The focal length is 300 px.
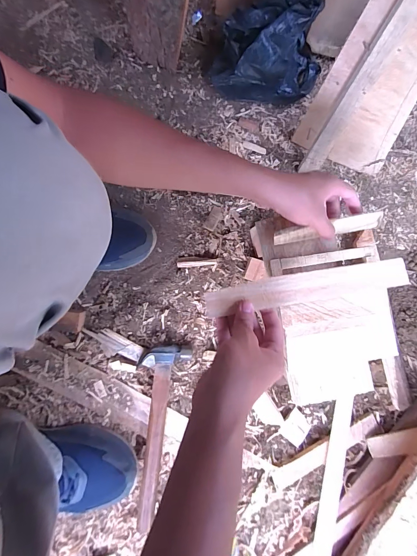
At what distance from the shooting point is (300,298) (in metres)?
0.36

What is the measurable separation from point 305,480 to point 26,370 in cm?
51.4

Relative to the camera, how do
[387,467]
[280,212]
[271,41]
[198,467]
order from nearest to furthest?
1. [198,467]
2. [280,212]
3. [271,41]
4. [387,467]

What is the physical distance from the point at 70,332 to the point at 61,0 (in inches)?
27.77

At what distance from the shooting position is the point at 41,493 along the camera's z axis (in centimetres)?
38.9

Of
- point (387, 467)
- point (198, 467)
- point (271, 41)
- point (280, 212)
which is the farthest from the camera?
point (387, 467)

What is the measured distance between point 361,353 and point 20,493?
445mm

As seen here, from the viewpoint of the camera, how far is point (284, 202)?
33.6 centimetres

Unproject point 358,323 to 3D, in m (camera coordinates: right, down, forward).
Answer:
(0.204, 0.056, 0.399)

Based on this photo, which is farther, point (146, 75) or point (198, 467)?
point (146, 75)

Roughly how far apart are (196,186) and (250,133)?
297 millimetres

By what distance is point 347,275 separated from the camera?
13.91 inches

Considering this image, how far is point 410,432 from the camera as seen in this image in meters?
0.52

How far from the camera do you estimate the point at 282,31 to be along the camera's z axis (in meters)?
0.46

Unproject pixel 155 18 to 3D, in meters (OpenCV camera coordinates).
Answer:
(-0.096, -0.473, 0.484)

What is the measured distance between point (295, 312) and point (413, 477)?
0.33 metres

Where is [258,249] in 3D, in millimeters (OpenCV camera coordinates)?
(93, -59, 537)

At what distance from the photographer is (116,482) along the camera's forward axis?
51.6 centimetres

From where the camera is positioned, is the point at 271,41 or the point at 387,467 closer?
the point at 271,41

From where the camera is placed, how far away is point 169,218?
0.57 metres

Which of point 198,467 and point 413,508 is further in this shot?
point 413,508

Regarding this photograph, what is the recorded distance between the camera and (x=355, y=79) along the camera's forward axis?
39.3cm

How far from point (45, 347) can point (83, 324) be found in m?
0.07
